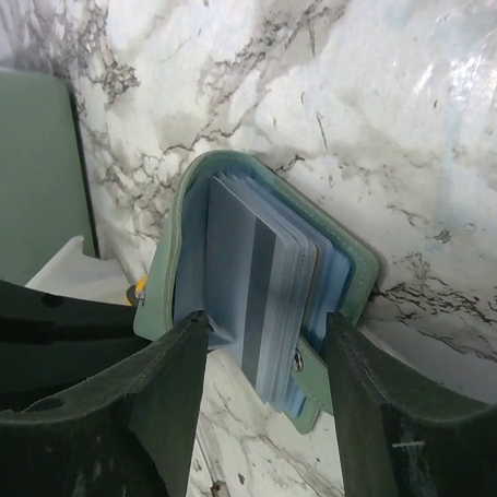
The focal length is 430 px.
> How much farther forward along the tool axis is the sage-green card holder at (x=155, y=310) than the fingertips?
That'd be 1.9 cm.
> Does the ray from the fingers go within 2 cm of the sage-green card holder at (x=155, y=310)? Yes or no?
No
